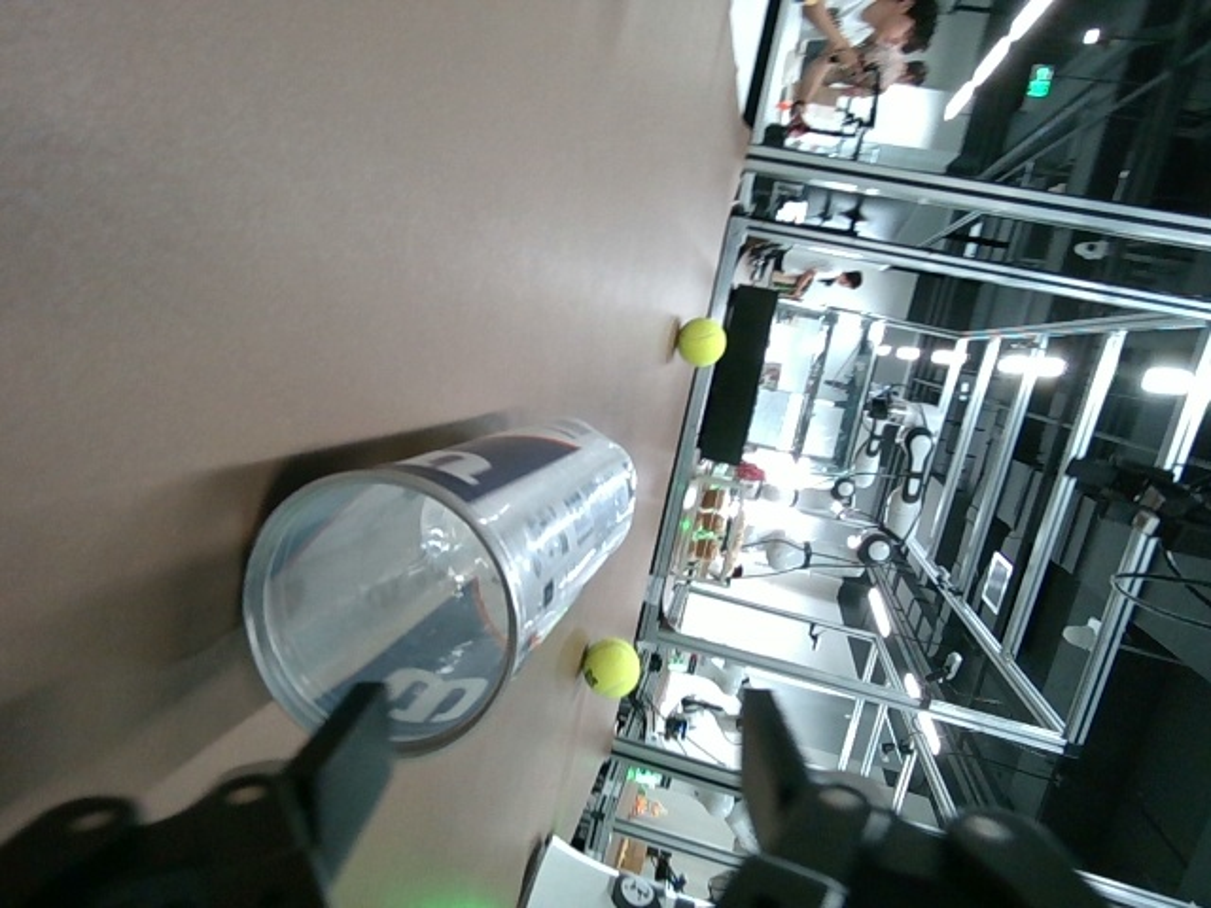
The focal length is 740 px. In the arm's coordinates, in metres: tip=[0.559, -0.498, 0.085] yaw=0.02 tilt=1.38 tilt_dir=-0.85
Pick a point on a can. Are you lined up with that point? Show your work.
Can: pixel (413, 576)
Where the gripper would land if lowered vertically: (204, 630)
Error right in the picture ≈ 0.054 m
Error up in the picture ≈ -0.063 m (as if seen from straight overhead; perspective puts the point's pixel above the landing spot)
Picture right, in the arm's axes = (cos(yaw), sin(yaw)) = (cos(0.02), sin(0.02)) = (1.000, 0.020)
Picture up, in the arm's axes = (-sin(yaw), cos(yaw)) = (-0.020, 1.000)
Move = error right × picture right + error up × picture up = 0.054 × (1.000, 0.020) + (-0.063) × (-0.020, 1.000) = (0.055, -0.062) m
Target = tip + move = (0.559, -0.498) + (0.055, -0.062) = (0.614, -0.560) m
Distance to move = √(0.055² + (-0.062)²) = 0.083 m
Lined up (within 0.02 m)? 0.083 ≥ 0.02, so no
